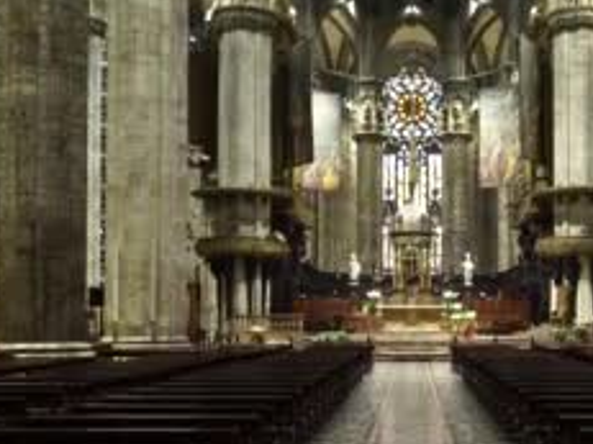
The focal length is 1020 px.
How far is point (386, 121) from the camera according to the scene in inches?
2332

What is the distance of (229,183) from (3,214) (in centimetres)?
1672

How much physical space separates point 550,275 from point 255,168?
1178cm

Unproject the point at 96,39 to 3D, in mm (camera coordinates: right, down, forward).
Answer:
(-6607, -6064, 35582)

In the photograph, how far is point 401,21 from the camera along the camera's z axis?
59335mm

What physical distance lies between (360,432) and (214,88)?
82.8 ft

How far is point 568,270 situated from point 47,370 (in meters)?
22.5

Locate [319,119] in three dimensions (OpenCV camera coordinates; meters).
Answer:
(1.36, -5.64, 56.78)

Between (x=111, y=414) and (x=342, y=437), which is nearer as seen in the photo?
(x=111, y=414)

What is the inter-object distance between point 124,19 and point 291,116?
14.5 metres

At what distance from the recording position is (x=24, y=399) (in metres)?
8.16

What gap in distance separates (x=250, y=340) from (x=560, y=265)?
10331 millimetres

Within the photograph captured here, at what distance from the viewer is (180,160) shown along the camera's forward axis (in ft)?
86.7

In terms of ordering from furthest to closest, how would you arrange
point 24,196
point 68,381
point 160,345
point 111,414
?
point 160,345
point 24,196
point 68,381
point 111,414

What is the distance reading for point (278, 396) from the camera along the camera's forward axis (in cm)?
812

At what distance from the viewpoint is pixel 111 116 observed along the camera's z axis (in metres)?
25.8

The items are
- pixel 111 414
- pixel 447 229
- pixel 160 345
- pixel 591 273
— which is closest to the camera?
pixel 111 414

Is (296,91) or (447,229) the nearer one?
(296,91)

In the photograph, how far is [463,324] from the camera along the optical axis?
36.6 metres

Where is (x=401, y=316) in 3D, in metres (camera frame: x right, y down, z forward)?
(3.97, 3.57, 37.96)

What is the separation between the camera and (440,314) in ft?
124

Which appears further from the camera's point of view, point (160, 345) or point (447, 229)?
point (447, 229)

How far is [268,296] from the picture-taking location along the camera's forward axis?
34.6 meters
